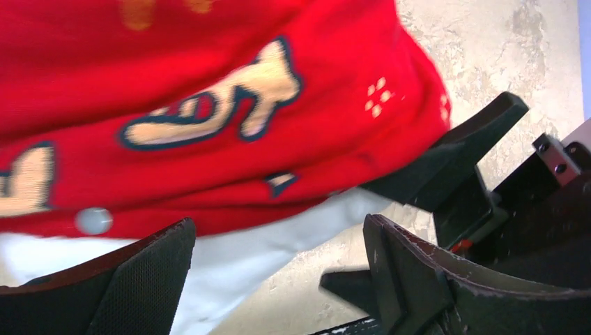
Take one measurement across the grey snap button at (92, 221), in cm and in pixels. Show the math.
Physical span ≈ 1.8 cm
Edge pixels: (76, 221), (112, 221)
Apparent span = 112 − 76 = 36 px
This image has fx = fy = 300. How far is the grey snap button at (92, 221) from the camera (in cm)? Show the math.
Depth = focal length × physical span ÷ apparent span = 300 × 1.8 ÷ 36 = 15.0 cm
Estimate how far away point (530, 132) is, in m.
0.495
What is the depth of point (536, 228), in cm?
14.5
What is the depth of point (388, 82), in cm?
17.9
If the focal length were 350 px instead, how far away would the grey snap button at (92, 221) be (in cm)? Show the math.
Depth = focal length × physical span ÷ apparent span = 350 × 1.8 ÷ 36 = 17.5 cm
